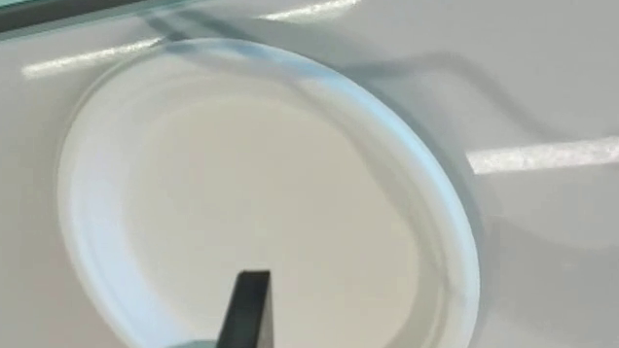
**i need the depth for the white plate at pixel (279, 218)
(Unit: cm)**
35.4

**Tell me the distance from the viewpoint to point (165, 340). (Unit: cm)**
41.1

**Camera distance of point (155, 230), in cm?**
38.6

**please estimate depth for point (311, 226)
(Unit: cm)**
35.0

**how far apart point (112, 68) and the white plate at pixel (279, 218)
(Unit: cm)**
10.8

